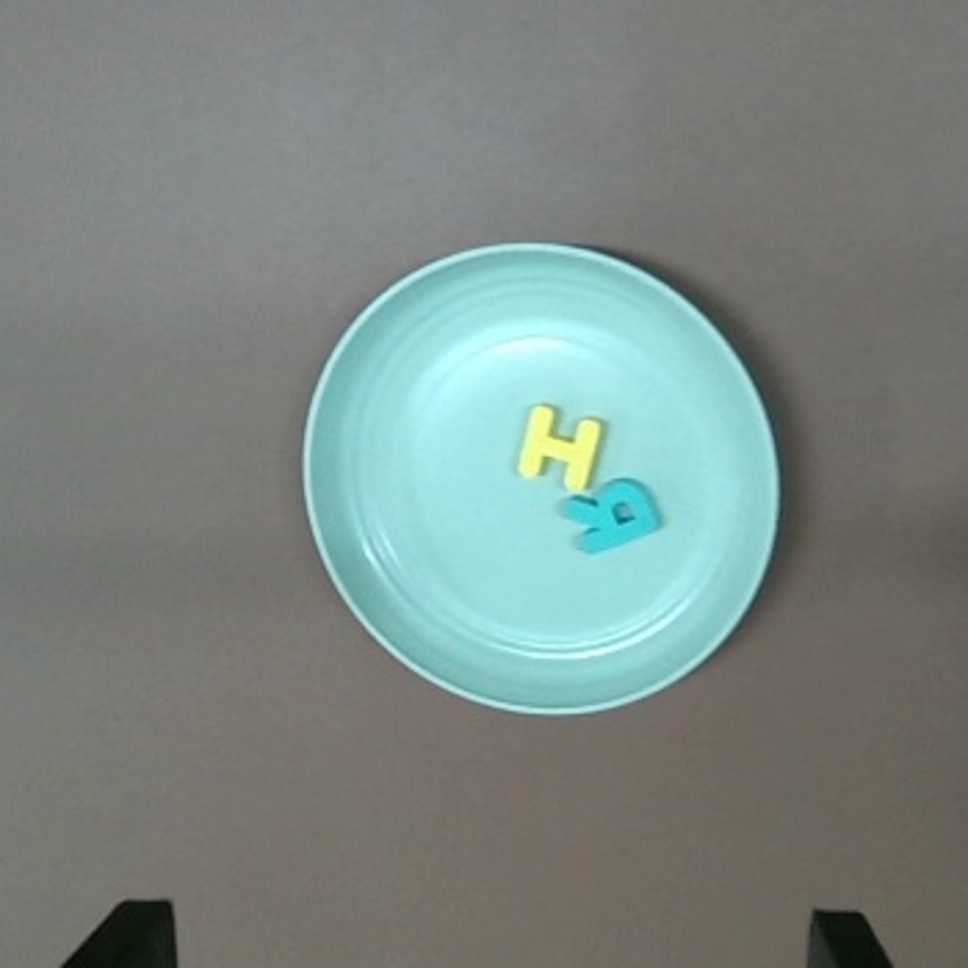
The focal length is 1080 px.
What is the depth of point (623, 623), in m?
0.471
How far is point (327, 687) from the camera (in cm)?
51.9
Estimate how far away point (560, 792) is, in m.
0.512
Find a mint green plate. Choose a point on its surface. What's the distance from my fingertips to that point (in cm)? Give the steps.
Where the fingertips would meet: pixel (494, 964), depth ~ 16.4 cm
Mint green plate: pixel (532, 590), depth ~ 47.7 cm
Forward = object depth - fingertip depth = 47.7 - 16.4 = 31.3 cm
Right of the fingertips ~ -0.3 cm
Down from the fingertips ~ -4.8 cm
Straight-line distance = sqrt(forward**2 + right**2 + down**2) = sqrt(31.3**2 + (-0.3)**2 + (-4.8)**2) = 31.7 cm
